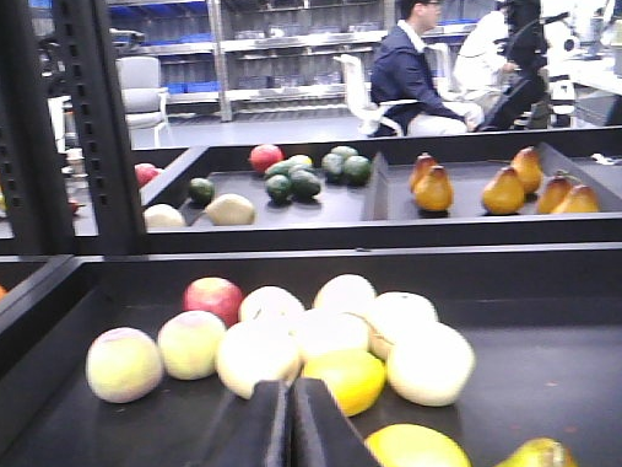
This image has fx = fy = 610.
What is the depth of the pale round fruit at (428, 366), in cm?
58.8
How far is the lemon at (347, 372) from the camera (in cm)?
58.3
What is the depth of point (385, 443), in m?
0.469
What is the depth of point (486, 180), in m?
1.368
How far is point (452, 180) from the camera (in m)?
1.390
